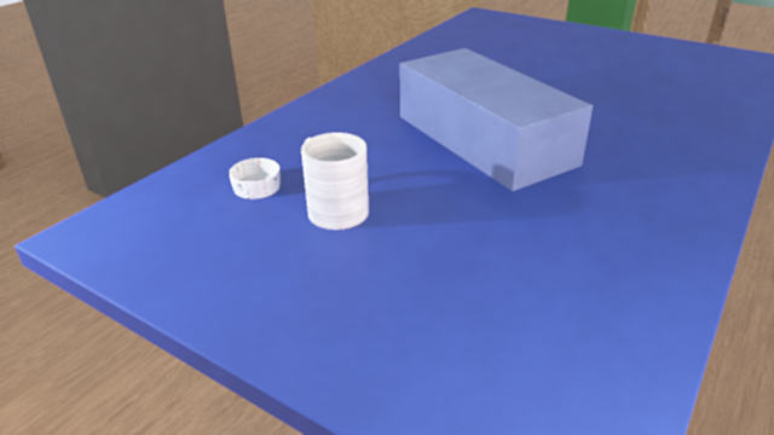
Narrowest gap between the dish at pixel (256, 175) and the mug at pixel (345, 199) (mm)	36 mm
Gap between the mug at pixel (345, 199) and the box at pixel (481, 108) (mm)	162 mm
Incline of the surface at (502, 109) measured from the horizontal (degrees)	0 degrees
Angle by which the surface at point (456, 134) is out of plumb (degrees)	0 degrees
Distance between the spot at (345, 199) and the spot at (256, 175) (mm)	169 mm
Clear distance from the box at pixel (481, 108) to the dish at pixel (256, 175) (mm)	226 mm
